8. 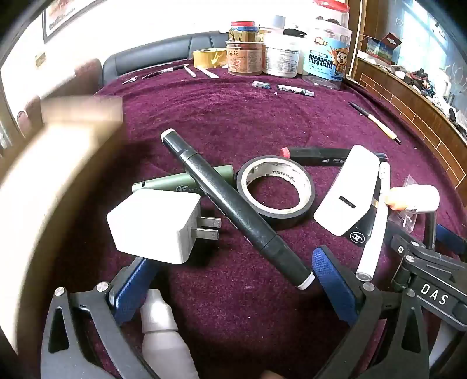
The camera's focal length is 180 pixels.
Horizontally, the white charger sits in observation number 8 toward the left.
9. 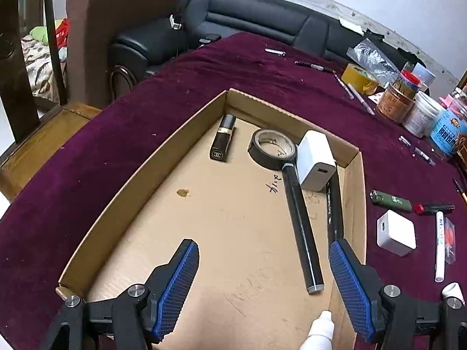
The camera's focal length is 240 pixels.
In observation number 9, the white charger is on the right.
